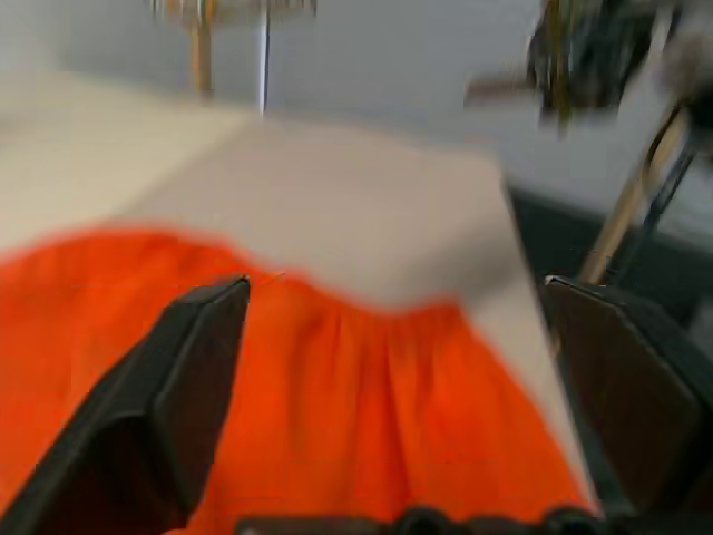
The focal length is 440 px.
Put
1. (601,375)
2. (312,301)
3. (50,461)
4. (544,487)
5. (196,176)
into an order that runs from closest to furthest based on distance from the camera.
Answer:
(50,461)
(601,375)
(544,487)
(312,301)
(196,176)

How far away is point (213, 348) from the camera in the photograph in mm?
78

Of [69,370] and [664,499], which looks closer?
[664,499]

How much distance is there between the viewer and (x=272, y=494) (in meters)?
0.18

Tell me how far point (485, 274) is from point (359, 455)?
187mm

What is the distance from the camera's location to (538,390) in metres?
0.25

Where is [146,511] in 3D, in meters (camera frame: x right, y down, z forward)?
(-0.031, 0.036, 0.064)

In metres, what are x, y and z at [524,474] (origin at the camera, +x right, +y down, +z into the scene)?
(0.079, 0.096, 0.202)

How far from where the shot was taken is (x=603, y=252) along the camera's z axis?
685 millimetres

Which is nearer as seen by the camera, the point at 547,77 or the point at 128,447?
the point at 128,447

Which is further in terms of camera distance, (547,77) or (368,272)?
(368,272)

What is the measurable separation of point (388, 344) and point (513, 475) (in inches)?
3.65

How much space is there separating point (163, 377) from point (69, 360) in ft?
0.68

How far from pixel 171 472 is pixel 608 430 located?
0.08 m

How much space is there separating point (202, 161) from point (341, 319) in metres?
0.28

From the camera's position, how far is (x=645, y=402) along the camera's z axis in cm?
6.9

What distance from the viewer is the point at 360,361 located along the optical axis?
0.808 feet

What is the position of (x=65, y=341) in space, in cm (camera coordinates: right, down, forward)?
(-15.8, 4.0, 23.7)

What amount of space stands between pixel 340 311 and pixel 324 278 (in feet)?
0.16

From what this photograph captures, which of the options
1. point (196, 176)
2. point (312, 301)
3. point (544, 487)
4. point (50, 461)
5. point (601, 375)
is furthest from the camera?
point (196, 176)

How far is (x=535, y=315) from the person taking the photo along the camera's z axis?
30.3cm

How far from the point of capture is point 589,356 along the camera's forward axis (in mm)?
86

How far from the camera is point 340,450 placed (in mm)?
202
